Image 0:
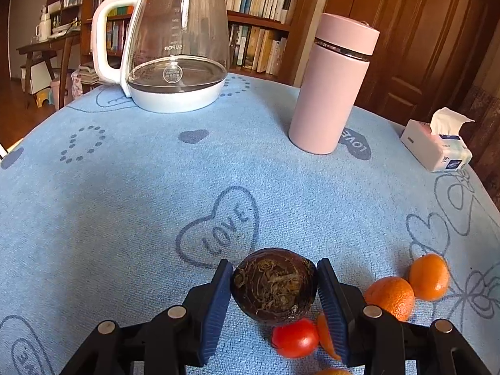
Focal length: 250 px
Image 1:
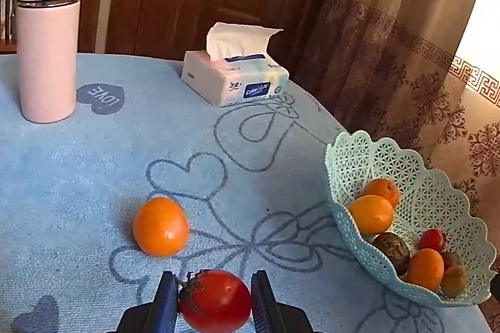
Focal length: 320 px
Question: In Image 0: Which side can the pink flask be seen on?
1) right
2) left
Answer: 1) right

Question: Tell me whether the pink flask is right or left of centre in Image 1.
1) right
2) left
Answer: 2) left

